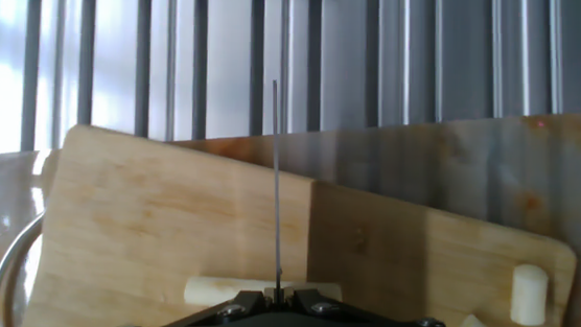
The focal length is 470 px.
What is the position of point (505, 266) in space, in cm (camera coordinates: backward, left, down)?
(-29.6, -13.4, 6.5)

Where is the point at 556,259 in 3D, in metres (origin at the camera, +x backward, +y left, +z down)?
(-0.296, -0.165, 0.060)

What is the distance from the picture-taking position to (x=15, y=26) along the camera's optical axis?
335 mm

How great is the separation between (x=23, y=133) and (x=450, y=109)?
0.295 m

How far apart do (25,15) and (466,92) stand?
31.2cm

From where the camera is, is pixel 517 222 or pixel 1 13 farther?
pixel 1 13

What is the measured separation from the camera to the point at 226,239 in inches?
11.88

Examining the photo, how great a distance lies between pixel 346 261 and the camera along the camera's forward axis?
0.982ft

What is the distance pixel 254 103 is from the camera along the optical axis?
0.326 metres

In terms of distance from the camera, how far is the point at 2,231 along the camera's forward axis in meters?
0.324

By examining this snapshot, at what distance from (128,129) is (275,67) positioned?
0.111m

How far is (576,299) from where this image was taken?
0.310 m

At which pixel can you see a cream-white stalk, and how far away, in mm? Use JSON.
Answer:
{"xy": [210, 290], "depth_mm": 289}

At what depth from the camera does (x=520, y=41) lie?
1.065 feet

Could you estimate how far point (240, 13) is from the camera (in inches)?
13.03

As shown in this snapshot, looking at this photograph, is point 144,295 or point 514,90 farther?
point 514,90

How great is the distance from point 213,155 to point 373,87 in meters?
0.118
